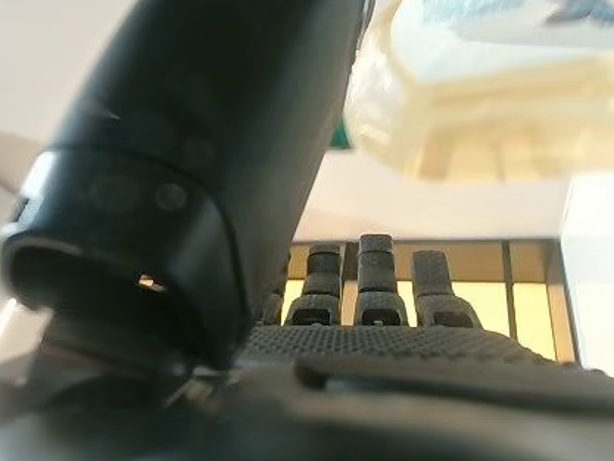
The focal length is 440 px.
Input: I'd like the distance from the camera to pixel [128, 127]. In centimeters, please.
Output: 5.4 cm.
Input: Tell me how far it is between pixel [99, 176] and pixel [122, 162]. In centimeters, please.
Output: 0.3 cm.
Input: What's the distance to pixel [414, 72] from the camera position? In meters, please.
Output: 0.128 m.
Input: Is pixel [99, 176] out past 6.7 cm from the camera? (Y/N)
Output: N.
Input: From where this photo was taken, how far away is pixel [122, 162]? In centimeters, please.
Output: 5.3 cm.
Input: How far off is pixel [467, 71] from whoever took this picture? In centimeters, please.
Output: 12.2 cm.
